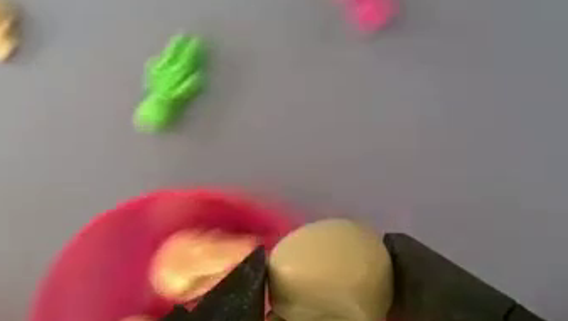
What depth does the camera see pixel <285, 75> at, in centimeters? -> roughly 18.9 centimeters
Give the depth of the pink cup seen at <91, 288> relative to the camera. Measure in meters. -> roughly 0.179 meters
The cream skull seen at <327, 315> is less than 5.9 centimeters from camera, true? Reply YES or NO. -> NO
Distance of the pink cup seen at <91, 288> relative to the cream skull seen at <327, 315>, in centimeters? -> roughly 11.1 centimeters
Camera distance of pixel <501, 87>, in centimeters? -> roughly 16.8 centimeters
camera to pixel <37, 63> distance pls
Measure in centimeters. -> roughly 22.3 centimeters
